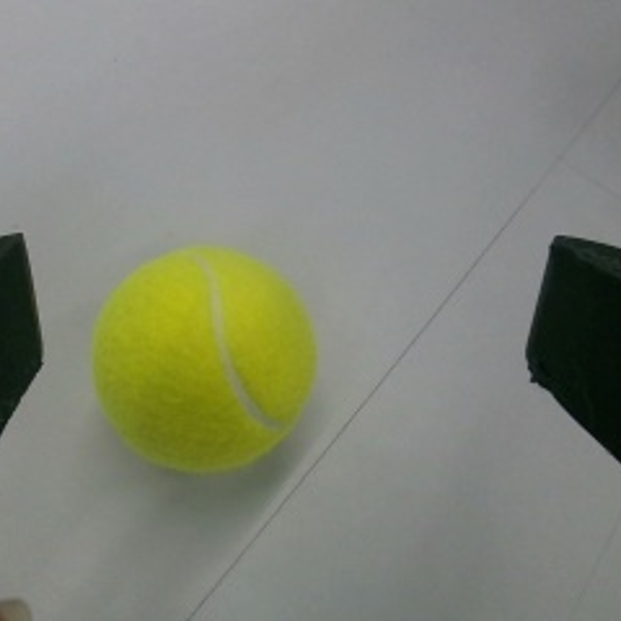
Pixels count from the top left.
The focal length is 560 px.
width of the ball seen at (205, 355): 2.4 inches
